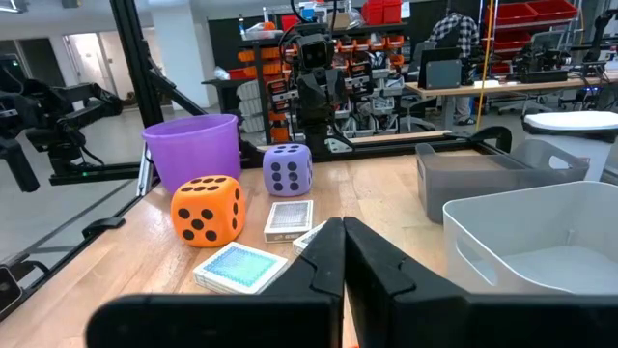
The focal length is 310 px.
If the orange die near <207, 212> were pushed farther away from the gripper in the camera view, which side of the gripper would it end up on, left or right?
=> left
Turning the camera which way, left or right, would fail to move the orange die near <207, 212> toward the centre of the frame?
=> right
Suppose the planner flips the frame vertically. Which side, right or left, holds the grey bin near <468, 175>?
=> right
